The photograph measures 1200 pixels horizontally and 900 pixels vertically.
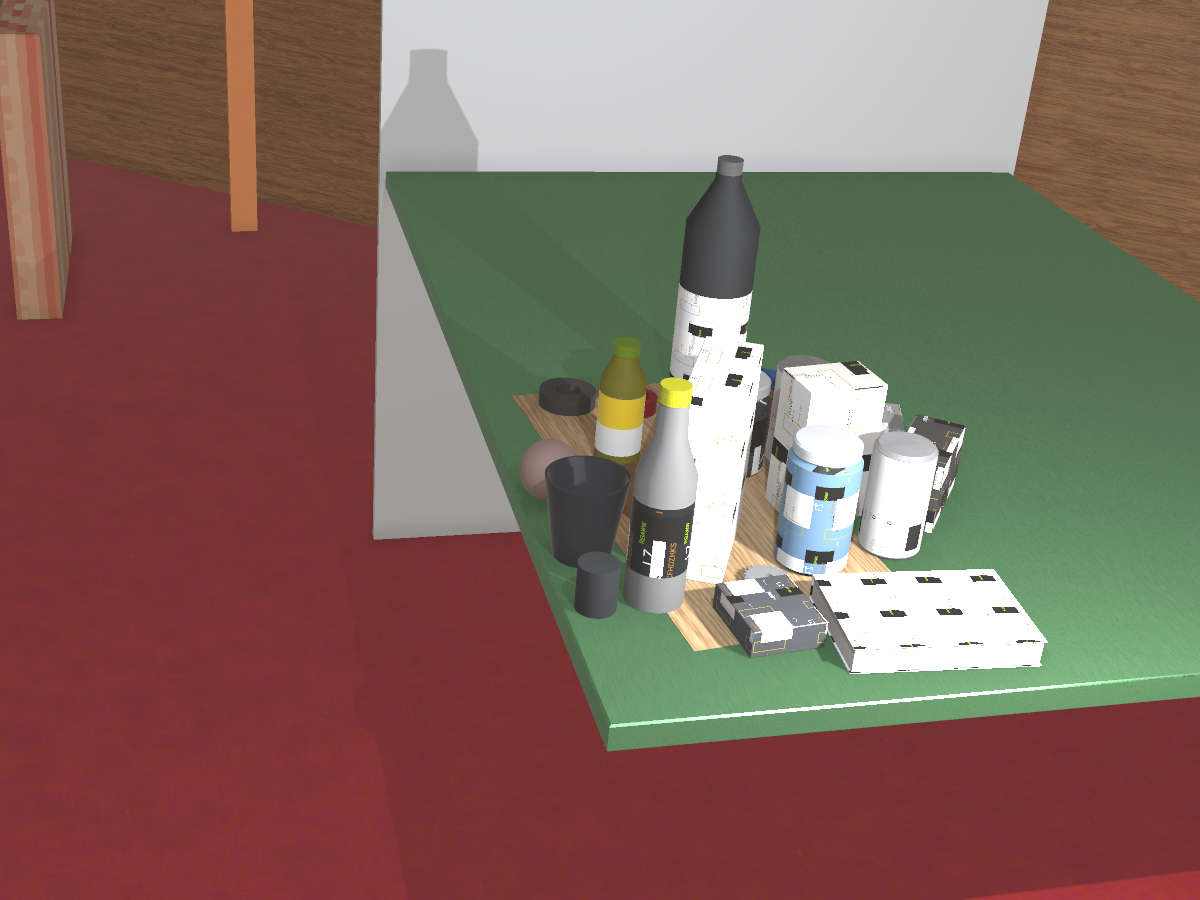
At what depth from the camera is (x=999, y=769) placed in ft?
8.373

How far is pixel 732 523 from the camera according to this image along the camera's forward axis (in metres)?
1.616

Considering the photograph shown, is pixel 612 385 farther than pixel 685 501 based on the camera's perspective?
Yes

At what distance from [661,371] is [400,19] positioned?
2.941 feet

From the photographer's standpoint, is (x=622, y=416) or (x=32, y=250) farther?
(x=32, y=250)

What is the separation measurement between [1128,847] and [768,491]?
3.427 ft

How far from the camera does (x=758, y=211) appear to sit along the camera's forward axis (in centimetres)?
267.1

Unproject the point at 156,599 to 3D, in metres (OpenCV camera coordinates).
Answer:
(-0.775, 0.261, 2.793)

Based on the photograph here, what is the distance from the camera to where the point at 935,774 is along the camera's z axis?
252.8cm

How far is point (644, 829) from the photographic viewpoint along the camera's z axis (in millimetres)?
2357

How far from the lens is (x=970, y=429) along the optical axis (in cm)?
197.7

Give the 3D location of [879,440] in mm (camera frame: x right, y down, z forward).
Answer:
(288, -10, 1648)

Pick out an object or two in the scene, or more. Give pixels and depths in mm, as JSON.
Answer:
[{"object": "box", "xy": [769, 615], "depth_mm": 1508}, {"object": "can", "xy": [897, 495], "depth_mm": 1636}]

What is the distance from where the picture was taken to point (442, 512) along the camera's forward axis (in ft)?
9.972

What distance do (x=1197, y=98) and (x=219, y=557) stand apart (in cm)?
232.9

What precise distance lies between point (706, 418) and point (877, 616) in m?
0.249

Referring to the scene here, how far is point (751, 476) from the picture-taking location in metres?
1.818

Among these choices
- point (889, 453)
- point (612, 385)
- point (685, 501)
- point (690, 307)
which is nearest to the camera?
point (685, 501)
